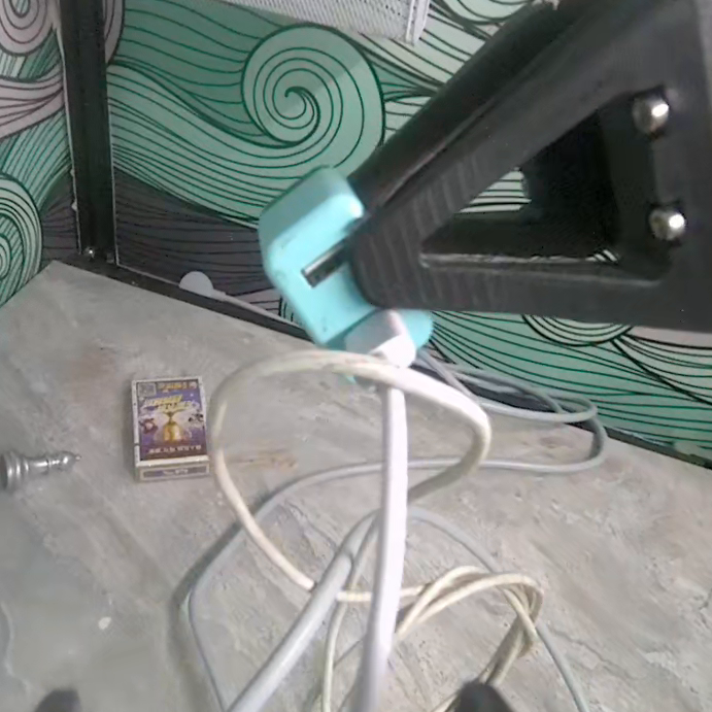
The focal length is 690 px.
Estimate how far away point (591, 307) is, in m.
0.149
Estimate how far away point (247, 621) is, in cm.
45.3
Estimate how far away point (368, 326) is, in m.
0.153
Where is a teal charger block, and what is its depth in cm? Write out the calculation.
Location: (311, 218)
Edges: (283, 195), (369, 315)
Size in pixels = √((369 - 283)² + (315 - 195)²) = 148 px
Physical size ≈ 3.2 cm
Depth = focal length · physical size / size in pixels = 690 · 3.2 / 148 = 14.9 cm
